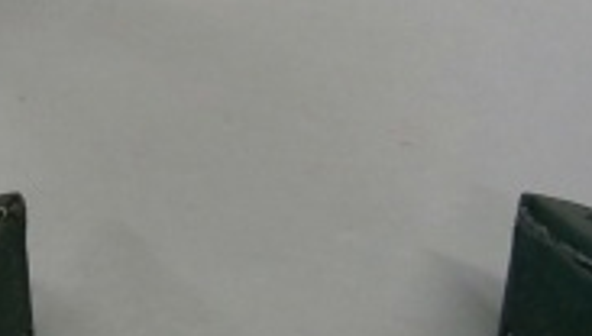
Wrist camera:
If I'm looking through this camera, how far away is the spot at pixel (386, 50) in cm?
14.5 cm
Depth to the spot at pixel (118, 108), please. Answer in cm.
13.0 cm
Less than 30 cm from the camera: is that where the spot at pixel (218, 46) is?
yes
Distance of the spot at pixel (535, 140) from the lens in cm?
13.8 cm
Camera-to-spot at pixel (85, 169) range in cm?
12.2 cm
